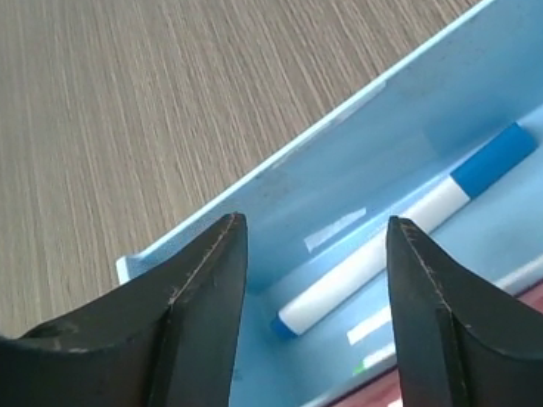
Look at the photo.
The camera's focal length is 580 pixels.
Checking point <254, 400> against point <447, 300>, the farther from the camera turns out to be point <254, 400>.
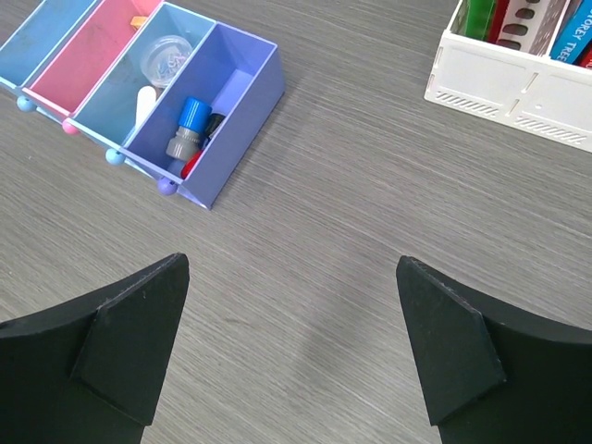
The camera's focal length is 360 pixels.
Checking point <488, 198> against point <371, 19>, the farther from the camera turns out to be point <371, 19>.
